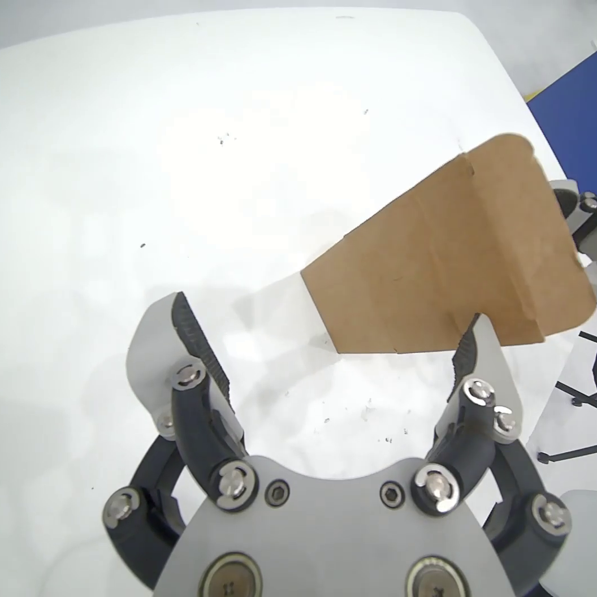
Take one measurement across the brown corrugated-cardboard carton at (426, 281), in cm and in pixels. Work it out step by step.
Real size ≈ 16.8 cm
Edges: (326, 329), (563, 218)
Apparent size = √((563 - 326)² + (329 - 218)²) = 262 px
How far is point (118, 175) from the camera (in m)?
0.185
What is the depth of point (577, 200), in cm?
16.4
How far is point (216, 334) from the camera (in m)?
0.198
